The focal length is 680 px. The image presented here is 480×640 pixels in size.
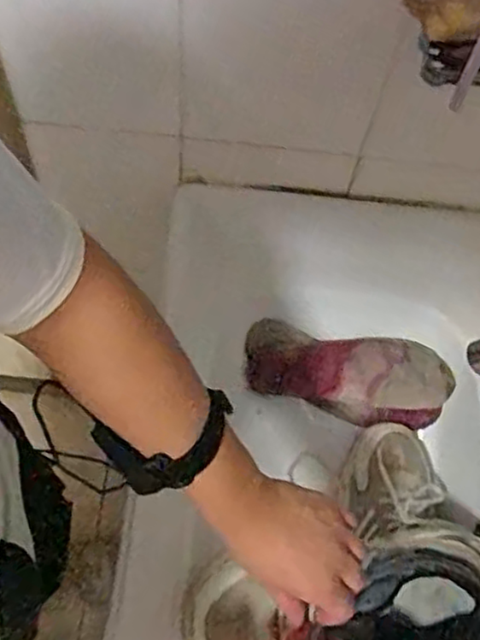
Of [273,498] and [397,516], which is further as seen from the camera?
[397,516]

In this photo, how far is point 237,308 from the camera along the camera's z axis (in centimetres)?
79.5

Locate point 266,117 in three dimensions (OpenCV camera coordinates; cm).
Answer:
(2.9, -21.9, 71.2)

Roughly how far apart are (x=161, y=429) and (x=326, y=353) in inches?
14.89

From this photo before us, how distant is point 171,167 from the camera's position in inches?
29.01

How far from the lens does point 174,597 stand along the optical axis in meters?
0.628

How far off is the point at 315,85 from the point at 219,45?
113mm

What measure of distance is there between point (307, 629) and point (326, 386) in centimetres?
28.0

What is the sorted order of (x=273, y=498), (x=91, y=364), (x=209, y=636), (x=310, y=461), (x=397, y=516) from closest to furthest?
(x=91, y=364) → (x=273, y=498) → (x=209, y=636) → (x=397, y=516) → (x=310, y=461)

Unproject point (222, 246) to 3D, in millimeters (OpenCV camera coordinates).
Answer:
(-20, -86, 784)

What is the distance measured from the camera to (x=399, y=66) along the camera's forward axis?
654 millimetres

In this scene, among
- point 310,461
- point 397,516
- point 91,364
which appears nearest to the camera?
point 91,364

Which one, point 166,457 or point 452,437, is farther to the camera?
point 452,437

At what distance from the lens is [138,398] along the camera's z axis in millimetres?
450

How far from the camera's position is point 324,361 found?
80.6 centimetres

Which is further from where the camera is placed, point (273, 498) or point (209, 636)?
point (209, 636)

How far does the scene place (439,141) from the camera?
72.7 cm

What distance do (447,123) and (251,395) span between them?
0.369 metres

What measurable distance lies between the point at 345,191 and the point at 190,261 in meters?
0.199

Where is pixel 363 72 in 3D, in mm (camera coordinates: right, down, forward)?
(126, -251, 663)

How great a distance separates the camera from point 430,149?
73.6cm

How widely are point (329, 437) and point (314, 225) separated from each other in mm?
242

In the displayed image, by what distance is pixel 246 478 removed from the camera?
52.6 cm
